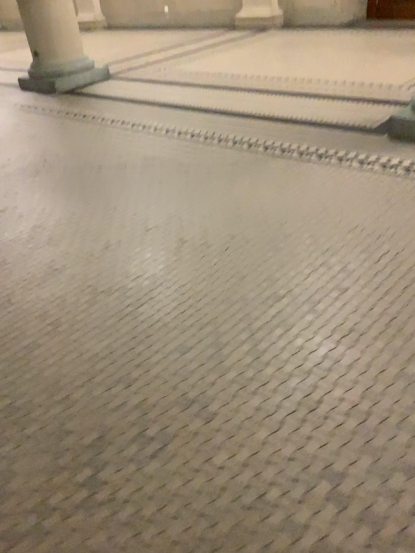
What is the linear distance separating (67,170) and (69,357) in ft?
5.81

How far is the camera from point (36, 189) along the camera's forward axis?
2.85 metres

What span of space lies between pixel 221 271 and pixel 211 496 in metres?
0.92

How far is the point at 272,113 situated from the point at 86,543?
3.08 meters

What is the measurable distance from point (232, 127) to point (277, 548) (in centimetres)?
278

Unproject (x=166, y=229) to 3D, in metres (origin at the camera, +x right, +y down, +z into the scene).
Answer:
(-0.18, -0.21, 2.24)

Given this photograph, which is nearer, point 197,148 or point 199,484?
point 199,484

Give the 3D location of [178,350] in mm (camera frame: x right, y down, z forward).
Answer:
(-90, 227, 1553)

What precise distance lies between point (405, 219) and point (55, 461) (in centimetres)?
159

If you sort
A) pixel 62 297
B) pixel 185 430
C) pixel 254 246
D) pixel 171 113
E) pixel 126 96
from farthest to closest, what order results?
pixel 126 96, pixel 171 113, pixel 254 246, pixel 62 297, pixel 185 430

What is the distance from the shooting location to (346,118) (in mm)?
3251

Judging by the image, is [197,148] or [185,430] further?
[197,148]

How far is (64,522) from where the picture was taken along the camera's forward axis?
3.67 feet

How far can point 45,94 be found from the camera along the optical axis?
494 cm

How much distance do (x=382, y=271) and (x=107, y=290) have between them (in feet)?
3.26

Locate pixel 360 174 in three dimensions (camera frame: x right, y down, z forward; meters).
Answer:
(0.76, -0.50, 2.49)

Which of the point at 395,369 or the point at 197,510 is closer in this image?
the point at 197,510

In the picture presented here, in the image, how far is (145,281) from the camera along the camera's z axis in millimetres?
1897

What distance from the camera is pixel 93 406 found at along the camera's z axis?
4.58ft

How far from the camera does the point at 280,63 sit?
4.89 metres

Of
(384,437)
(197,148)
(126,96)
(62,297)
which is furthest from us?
(126,96)

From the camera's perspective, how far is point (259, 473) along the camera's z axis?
117 centimetres

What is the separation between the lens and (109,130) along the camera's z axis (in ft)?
12.0
